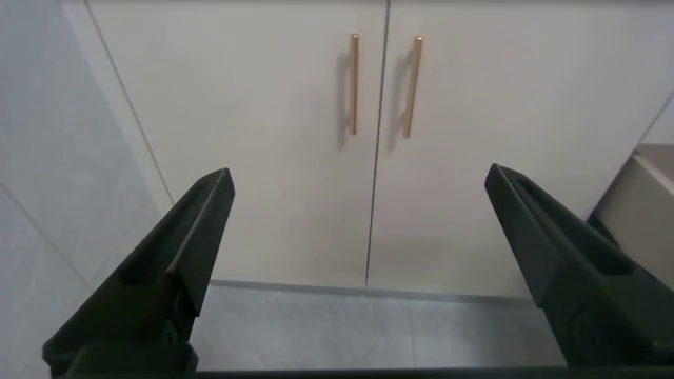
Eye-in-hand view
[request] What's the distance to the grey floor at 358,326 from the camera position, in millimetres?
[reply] The camera is 842 mm from the grey floor at 358,326.
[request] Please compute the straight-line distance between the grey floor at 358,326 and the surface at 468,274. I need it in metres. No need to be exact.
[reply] Best guess: 0.30 m.
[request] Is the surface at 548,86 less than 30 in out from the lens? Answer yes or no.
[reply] yes
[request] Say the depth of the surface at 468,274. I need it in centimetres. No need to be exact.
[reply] 73 cm from the camera.
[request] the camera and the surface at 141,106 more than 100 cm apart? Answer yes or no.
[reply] no
